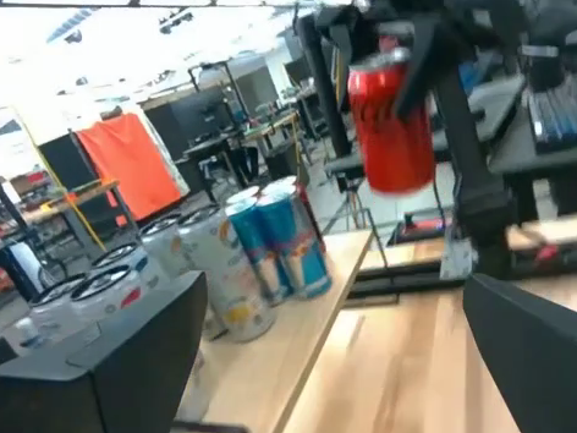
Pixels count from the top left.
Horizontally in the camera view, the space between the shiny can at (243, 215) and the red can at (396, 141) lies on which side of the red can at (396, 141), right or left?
Left

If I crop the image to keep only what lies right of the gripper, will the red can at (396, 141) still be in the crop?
Yes

